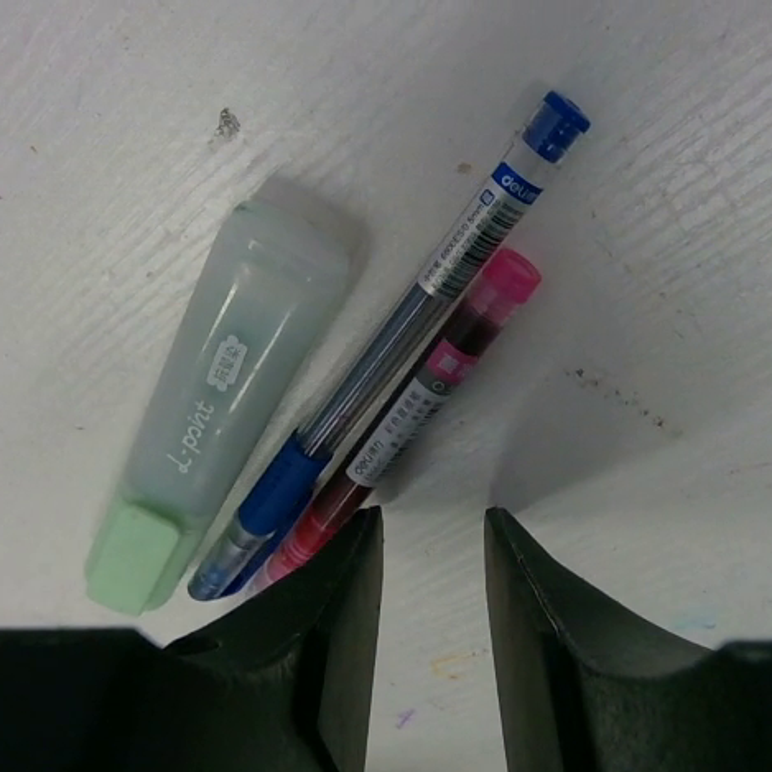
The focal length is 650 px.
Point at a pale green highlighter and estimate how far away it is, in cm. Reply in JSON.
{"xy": [269, 292], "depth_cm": 11.3}
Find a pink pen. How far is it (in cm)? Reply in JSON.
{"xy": [507, 283], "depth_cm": 11.6}
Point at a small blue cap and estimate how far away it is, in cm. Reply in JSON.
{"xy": [558, 122], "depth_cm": 9.8}
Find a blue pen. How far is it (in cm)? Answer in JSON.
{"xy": [502, 198], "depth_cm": 10.5}
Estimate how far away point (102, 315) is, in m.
0.13
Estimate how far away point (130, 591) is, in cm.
16.0
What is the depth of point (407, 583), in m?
0.17
